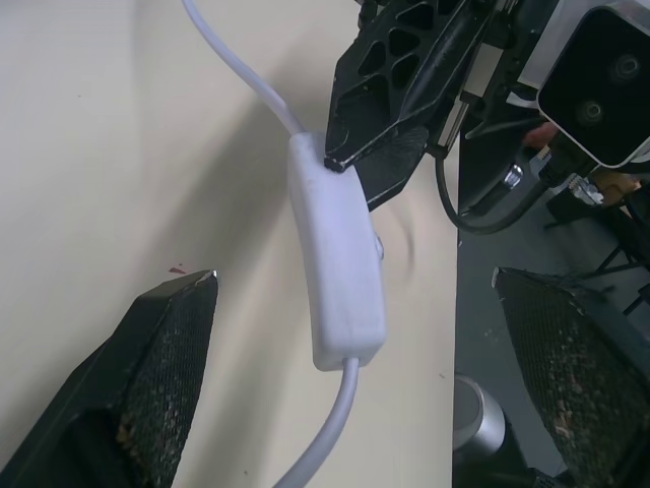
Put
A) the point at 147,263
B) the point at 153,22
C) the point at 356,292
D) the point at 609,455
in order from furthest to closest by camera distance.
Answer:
the point at 153,22 → the point at 147,263 → the point at 356,292 → the point at 609,455

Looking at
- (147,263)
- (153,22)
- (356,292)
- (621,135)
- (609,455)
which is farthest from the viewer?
(153,22)

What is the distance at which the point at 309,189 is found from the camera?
0.297 feet

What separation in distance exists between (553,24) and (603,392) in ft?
0.400

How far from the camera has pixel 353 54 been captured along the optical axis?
0.100 m

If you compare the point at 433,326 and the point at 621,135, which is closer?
the point at 621,135

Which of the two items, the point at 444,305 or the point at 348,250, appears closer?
the point at 348,250

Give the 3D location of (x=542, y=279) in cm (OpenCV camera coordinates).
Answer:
(4.7, 0.7, 8.5)

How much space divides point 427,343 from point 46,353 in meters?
0.196

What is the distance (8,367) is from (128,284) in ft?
0.153

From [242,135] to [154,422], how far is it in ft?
0.669

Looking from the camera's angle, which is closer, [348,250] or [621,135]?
[348,250]

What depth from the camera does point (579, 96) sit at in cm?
13.7

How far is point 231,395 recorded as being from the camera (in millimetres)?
159

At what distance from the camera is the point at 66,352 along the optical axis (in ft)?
0.443

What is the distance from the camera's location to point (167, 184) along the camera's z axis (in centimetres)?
19.5

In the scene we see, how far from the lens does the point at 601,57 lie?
0.128 metres

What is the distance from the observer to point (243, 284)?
0.625ft

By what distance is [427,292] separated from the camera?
0.880 ft

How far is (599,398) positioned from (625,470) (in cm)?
1.0

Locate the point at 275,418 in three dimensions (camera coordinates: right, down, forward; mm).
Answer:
(-20, 72, 165)

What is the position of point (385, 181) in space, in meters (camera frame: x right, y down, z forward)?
(0.016, -0.017, 0.108)

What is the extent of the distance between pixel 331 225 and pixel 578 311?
0.050 m
